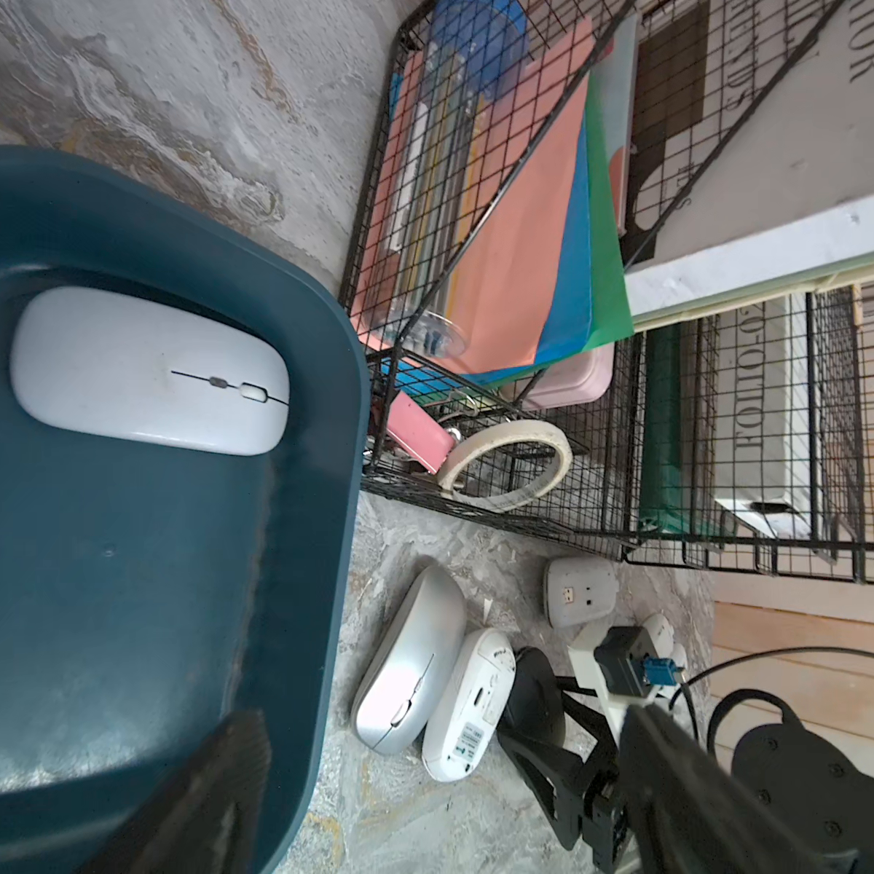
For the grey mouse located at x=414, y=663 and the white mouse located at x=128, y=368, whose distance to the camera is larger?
the grey mouse

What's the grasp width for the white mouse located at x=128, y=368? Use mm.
55 millimetres

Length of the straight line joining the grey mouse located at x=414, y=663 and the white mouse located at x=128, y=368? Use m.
0.214 metres

